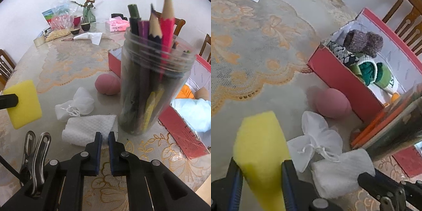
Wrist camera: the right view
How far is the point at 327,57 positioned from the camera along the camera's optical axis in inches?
11.27

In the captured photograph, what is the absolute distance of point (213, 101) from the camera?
0.202 metres

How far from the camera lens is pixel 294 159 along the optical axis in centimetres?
20.1

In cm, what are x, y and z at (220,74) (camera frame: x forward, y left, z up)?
(22.3, 11.7, 4.0)

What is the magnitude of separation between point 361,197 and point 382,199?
0.076 meters

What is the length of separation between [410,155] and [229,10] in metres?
0.386

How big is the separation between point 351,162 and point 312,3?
39.7 centimetres

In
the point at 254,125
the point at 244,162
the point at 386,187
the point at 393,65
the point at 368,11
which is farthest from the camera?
the point at 393,65

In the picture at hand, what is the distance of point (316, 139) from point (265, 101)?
0.079 meters

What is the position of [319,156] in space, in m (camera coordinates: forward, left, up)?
(0.237, -0.005, -0.060)

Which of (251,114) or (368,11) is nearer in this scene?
(251,114)

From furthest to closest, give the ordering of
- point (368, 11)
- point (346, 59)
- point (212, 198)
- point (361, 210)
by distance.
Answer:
1. point (368, 11)
2. point (346, 59)
3. point (361, 210)
4. point (212, 198)

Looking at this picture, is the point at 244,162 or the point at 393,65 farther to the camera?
the point at 393,65

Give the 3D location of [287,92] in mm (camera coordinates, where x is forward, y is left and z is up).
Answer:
(265, 39, 18)

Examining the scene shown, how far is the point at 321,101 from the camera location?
10.40 inches

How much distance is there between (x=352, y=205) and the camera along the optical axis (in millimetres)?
233

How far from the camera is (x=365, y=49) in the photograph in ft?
1.169

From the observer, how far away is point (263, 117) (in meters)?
0.135

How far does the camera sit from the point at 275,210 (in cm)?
12.5

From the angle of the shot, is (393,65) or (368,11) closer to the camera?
(368,11)

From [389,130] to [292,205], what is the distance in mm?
175

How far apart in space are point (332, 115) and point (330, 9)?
0.349 m

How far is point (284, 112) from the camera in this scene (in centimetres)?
24.6
